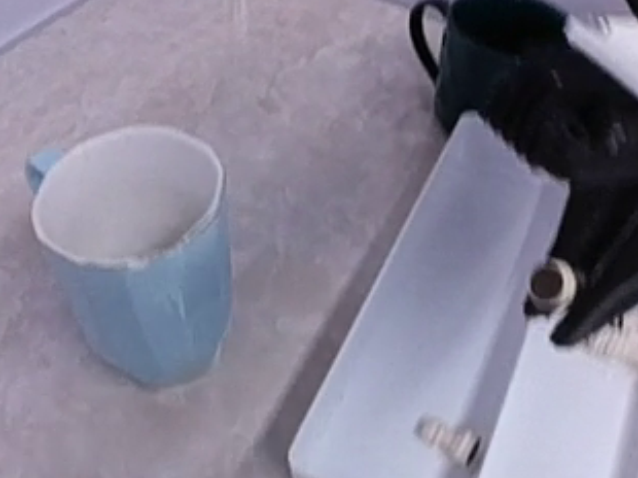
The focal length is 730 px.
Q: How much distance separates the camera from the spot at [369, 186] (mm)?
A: 463 millimetres
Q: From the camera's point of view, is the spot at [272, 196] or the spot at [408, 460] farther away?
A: the spot at [272, 196]
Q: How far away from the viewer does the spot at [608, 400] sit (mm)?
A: 355 millimetres
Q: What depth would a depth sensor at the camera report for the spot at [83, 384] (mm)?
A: 367 millimetres
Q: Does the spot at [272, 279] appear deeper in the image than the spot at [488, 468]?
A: yes
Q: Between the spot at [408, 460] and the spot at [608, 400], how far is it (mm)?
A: 114 millimetres
